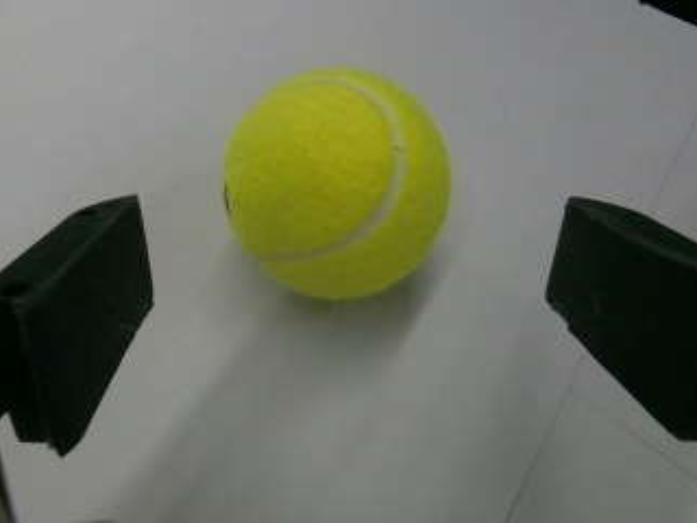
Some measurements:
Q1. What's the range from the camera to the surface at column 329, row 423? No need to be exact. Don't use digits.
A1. One hundred forty millimetres.

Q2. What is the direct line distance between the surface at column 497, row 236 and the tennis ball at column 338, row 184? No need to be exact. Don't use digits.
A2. Ninety-five millimetres.

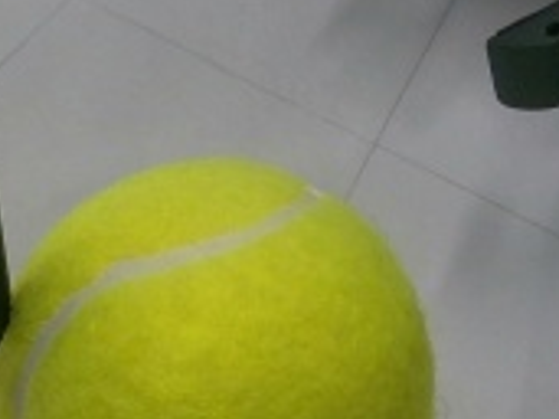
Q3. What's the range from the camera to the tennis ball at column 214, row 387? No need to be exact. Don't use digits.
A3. Seventy-two millimetres.

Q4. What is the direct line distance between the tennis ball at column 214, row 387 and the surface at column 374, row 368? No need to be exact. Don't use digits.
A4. Eighteen millimetres.

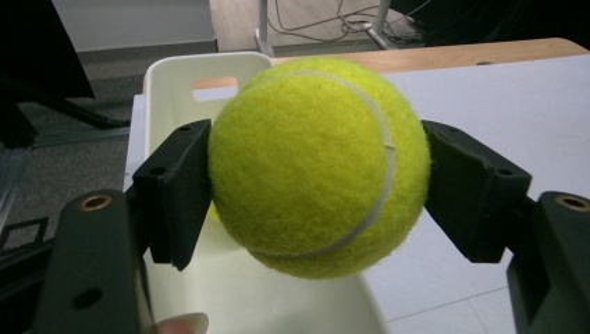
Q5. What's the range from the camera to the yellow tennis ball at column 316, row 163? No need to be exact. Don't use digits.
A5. Seventy-nine millimetres.

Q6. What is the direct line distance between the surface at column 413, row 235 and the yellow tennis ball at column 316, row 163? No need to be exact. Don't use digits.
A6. Two hundred thirteen millimetres.

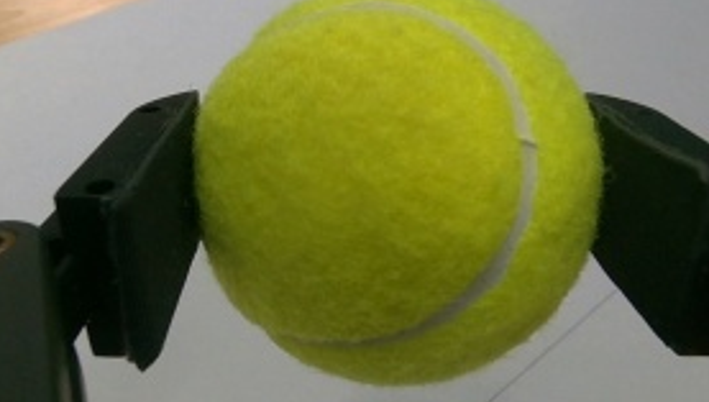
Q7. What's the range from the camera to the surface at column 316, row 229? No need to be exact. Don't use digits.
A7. Eighty-three millimetres.

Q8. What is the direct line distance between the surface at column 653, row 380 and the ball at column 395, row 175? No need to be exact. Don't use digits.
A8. One hundred eighty-seven millimetres.

